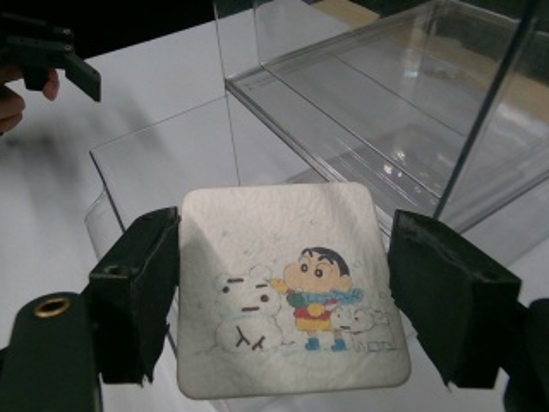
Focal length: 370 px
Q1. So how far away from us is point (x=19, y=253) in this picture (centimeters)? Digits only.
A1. 29

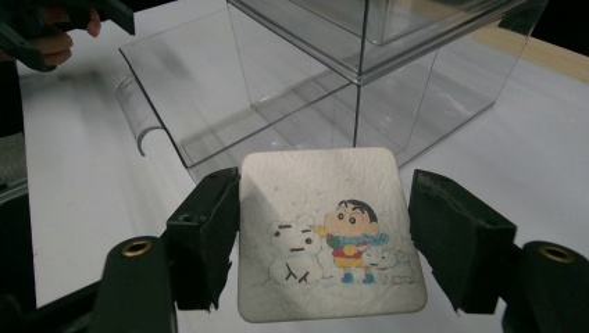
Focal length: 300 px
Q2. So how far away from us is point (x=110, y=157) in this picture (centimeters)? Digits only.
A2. 29

